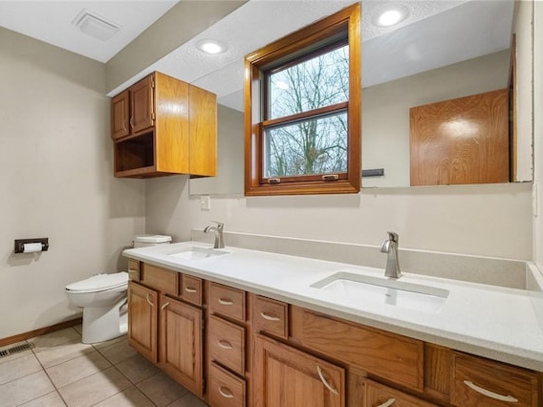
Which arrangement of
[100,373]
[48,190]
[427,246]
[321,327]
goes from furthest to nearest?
[48,190] → [100,373] → [427,246] → [321,327]

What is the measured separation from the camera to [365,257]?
4.50ft

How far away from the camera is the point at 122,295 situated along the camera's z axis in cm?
225

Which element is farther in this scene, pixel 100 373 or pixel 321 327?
pixel 100 373

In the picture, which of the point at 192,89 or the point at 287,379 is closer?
the point at 287,379

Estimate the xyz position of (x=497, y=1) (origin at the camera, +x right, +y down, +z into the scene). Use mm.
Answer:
(956, -855, 1129)

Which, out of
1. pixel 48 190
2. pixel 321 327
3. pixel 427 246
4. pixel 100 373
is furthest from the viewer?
pixel 48 190

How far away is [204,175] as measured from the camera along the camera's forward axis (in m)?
2.34

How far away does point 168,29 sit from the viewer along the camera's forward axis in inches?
78.5

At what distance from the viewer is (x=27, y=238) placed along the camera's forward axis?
2.25 meters

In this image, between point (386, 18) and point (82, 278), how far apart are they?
3135 millimetres

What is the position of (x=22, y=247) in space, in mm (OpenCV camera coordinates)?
(-2029, 362, 2192)

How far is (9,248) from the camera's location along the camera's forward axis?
217 centimetres

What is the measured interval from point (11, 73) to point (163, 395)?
2733mm

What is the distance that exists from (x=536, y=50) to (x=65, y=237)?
328 centimetres

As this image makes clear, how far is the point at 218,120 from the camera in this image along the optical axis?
2226 mm

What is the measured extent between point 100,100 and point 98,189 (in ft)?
2.95

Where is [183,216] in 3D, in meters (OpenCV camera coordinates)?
(-0.81, 0.12, 2.47)

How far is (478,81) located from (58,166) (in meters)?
3.09

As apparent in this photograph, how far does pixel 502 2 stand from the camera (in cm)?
112

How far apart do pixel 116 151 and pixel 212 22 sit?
1.75m

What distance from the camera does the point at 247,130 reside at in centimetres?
193

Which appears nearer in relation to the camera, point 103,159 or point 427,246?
point 427,246
